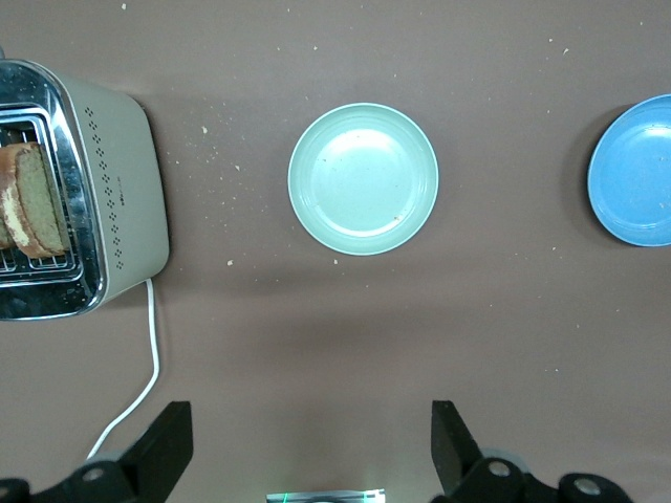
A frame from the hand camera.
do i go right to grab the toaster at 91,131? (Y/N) N
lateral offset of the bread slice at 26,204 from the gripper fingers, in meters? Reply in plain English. The left/right displacement of the bread slice at 26,204 relative to the tool tip is 0.26 m to the left.
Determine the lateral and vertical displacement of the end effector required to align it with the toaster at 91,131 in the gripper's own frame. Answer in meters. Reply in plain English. To center the toaster at 91,131 on the tool axis, the gripper moves 0.24 m to the left and 0.16 m up.
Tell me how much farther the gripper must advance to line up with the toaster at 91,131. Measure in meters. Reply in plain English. Along where the gripper points, the separation between its tips and the toaster at 91,131 is 0.25 m.
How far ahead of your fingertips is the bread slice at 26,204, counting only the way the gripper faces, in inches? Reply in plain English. Looking down the gripper's axis, the fingertips are behind the bread slice at 26,204 by 8 in.
